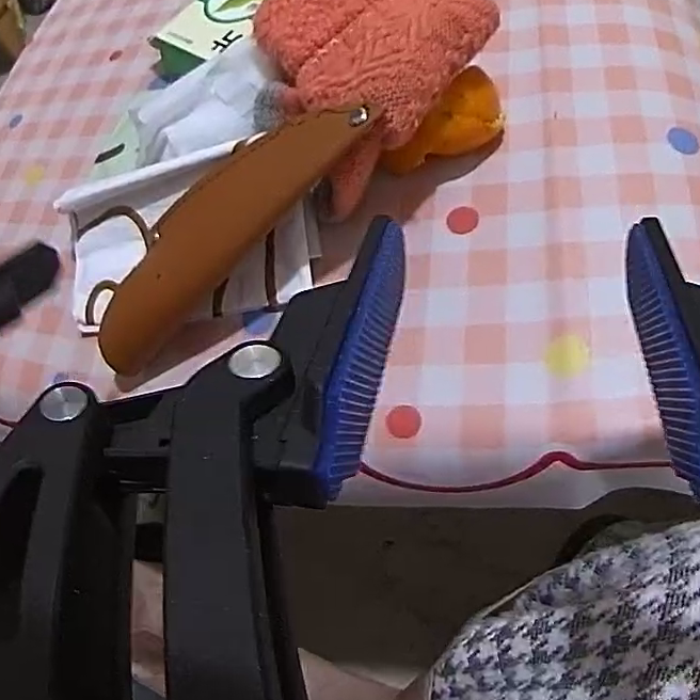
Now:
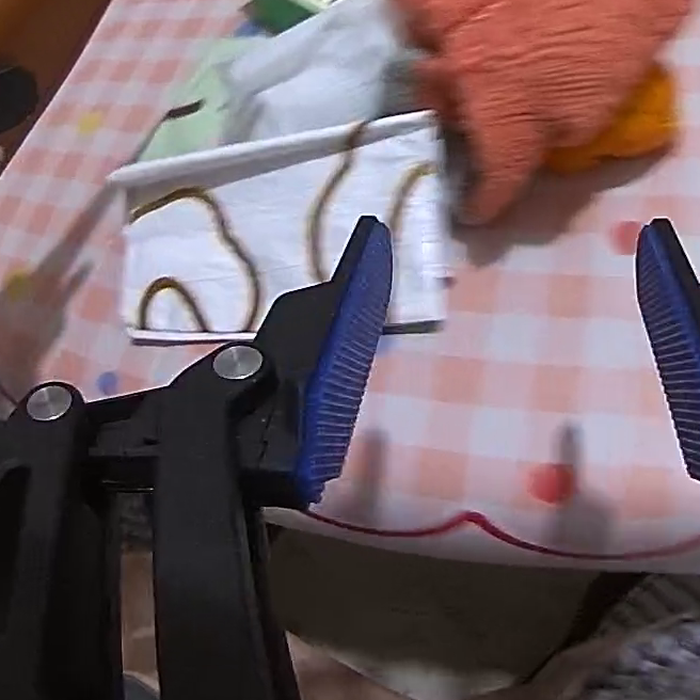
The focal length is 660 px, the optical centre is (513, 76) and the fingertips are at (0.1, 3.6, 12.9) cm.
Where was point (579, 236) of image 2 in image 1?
[421, 223]
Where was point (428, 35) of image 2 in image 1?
[286, 71]
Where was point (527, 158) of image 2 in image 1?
[364, 162]
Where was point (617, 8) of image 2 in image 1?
[426, 31]
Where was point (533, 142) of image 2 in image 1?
[366, 148]
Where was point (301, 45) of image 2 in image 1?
[191, 89]
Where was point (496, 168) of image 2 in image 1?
[341, 172]
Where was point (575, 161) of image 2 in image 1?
[407, 161]
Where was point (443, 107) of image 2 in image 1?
[299, 126]
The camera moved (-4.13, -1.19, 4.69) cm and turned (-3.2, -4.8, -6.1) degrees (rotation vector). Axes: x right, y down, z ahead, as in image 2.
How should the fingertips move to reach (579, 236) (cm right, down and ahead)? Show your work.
Match in image 1: (421, 223)
Lens distortion: small
With the camera's turn undone = (421, 223) rotated by (3.2, 4.8, 6.1) degrees = (465, 176)
Parallax in x = 465 - 579 = -114 px
Pixels from centre = 465 - 513 = -48 px
Depth = (focal length * move right - pixels from centre * move ahead) / parallax = (660 * (-4.13) - (-48) * 4.69) / (-114) = (-2725.8 - (-225.12)) / (-114) = -2500.68 / (-114) = 21.9 cm
Right of the camera = (x - centre x) * depth / focal length = (579 - 513) * 21.9 / 660 = 2.2 cm
Down from the camera = (y - centre y) * depth / focal length = (236 - 76) * 21.9 / 660 = 5.3 cm
Offset = (right, down, depth) - fingertips = (2.2, 5.3, 21.9) - (0.1, 3.6, 12.9) = (2.1, 1.7, 9.0) cm
Between the fingers? no
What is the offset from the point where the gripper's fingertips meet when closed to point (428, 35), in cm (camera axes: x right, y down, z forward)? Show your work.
Match in image 1: (286, 71)
Lens distortion: too large to triangulate
Depth by eye ~ 22.0 cm
Right of the camera = (x - centre x) * depth / focal length = (428 - 513) * 22.0 / 660 = -2.8 cm
Down from the camera = (y - centre y) * depth / focal length = (35 - 76) * 22.0 / 660 = -1.4 cm
Offset = (right, down, depth) - fingertips = (-2.8, -1.4, 22.0) - (0.1, 3.6, 12.9) = (-2.9, -5.0, 9.1) cm
Between the fingers? no
